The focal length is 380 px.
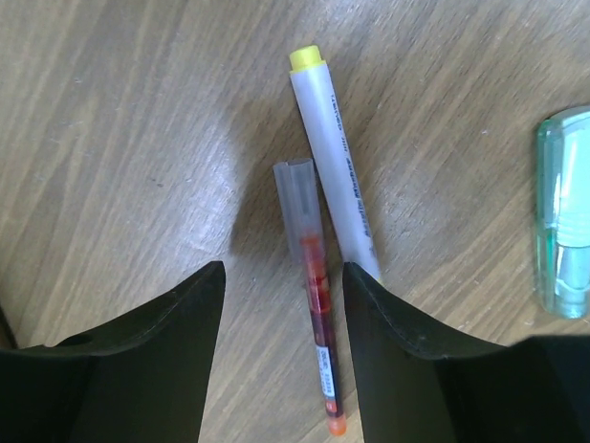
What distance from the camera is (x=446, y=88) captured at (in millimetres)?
132

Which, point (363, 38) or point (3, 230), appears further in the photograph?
point (3, 230)

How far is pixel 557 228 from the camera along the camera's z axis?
0.137 m

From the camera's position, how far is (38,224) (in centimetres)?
16.3

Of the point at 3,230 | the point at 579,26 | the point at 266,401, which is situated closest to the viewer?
the point at 579,26

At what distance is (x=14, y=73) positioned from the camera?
140mm

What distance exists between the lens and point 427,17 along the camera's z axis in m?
0.124

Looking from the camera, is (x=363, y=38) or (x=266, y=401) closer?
(x=363, y=38)

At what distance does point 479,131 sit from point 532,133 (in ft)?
0.063

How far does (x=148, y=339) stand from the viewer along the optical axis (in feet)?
0.249

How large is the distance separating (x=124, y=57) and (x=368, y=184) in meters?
0.102

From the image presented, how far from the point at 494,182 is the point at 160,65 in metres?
0.133

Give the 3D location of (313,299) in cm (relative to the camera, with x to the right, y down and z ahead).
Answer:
(0.8, 3.3, 15.9)

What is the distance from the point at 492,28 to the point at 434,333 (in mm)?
107

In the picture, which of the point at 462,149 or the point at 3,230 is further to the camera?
the point at 3,230

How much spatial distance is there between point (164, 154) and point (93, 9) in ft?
0.177

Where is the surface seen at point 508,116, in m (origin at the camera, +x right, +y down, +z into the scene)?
(0.078, -0.038, 0.134)

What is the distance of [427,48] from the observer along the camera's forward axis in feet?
0.419

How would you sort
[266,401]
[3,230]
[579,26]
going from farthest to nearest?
[266,401], [3,230], [579,26]

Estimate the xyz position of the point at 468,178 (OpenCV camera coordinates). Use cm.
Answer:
(6.7, -1.7, 14.4)

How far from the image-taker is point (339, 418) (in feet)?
0.610

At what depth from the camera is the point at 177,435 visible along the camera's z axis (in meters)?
0.091

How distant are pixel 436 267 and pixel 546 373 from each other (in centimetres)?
13.2
